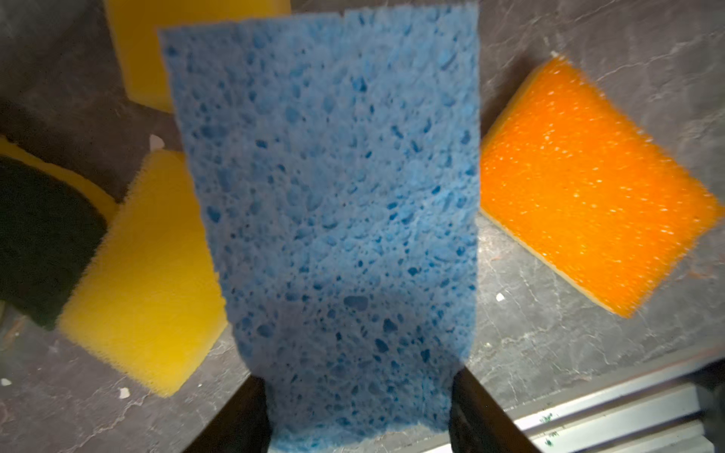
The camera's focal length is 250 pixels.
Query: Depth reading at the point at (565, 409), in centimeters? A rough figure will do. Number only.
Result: 17
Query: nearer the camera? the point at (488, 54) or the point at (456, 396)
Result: point at (456, 396)
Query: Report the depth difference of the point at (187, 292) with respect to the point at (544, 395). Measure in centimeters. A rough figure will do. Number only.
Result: -4
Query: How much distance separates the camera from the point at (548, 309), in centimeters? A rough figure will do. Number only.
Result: 16
